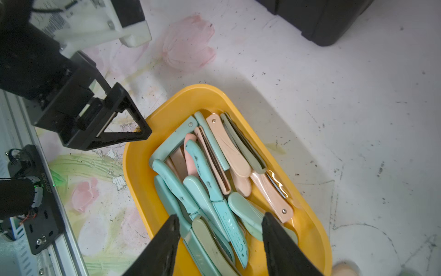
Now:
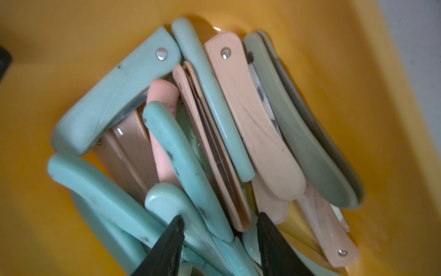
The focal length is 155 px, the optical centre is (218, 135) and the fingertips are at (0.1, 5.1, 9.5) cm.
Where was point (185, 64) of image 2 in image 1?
[199, 126]
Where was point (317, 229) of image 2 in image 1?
[267, 197]
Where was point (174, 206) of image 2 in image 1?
[194, 185]
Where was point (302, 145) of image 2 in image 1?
[246, 152]
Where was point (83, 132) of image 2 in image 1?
[161, 155]
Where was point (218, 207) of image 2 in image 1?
[214, 181]
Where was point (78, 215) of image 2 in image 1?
[155, 191]
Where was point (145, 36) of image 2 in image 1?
[185, 119]
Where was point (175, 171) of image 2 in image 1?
[197, 166]
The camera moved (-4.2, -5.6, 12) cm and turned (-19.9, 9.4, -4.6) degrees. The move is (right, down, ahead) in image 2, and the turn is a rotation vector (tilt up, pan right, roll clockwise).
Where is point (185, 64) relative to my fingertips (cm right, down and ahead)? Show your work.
Same point in image 1: (199, 126)
Lens distortion: small, but non-square pixels can throw off triangulation
Depth by eye ≈ 8.6 cm
Right of the camera ≈ -1.8 cm
Down from the camera ≈ -3.7 cm
Offset = (right, down, depth) - fingertips = (-1.8, -3.7, 8.6) - (0.1, 5.1, 9.5) = (-1.9, -8.8, -0.9) cm
Is that point where the fingertips would close? no
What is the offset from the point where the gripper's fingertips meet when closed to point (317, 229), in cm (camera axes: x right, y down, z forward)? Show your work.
Same point in image 1: (267, 197)
Lens distortion: small
Corrected for the turn = (267, 197) rotated by (19.9, -9.4, 4.6) degrees = (235, 141)
Shift in y = 141 - 229 = -88 px
Pixels from centre = 141 - 135 = 6 px
Depth = (focal length * move down - pixels from centre * move ahead) / shift = (155 * (-5.6) - 6 * 12) / (-88) = (-868 - 72) / (-88) = -940 / (-88) = 10.7 cm
Right of the camera ≈ 6.9 cm
Down from the camera ≈ 6.0 cm
Offset = (right, down, depth) - fingertips = (6.9, 6.0, 10.7) - (0.1, 5.1, 9.5) = (6.8, 0.9, 1.2) cm
Is that point where the fingertips would close? no
